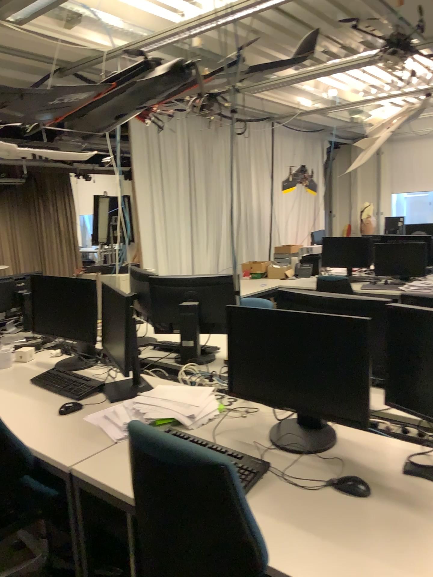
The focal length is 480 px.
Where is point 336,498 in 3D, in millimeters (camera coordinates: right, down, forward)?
(346, 621, 1377)

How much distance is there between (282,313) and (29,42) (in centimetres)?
292

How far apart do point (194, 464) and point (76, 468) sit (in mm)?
756

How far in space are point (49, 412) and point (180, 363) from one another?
814 millimetres

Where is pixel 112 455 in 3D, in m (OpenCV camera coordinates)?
(-0.36, 0.61, 1.70)

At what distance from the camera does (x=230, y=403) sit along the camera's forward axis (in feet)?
6.88

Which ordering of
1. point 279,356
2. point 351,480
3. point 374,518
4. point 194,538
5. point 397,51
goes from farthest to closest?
point 397,51 → point 279,356 → point 351,480 → point 374,518 → point 194,538

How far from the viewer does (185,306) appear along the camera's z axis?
9.06ft

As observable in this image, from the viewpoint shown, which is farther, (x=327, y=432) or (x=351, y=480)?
(x=327, y=432)

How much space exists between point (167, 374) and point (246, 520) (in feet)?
5.00

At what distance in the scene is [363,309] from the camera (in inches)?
64.8

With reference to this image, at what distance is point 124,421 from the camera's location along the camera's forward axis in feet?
6.44

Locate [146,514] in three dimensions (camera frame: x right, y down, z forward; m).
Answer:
(-0.17, 0.57, 1.18)

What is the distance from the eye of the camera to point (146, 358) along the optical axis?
2773 millimetres

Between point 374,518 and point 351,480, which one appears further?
point 351,480

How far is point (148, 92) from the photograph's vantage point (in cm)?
195

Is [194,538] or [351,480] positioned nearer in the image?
[194,538]

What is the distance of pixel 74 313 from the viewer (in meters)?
2.84

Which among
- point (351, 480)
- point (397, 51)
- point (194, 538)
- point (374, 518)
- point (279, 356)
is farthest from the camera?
point (397, 51)

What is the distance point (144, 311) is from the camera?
9.52ft

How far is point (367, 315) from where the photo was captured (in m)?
1.56

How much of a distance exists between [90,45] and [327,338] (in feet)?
10.3

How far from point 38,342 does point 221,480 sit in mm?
2509
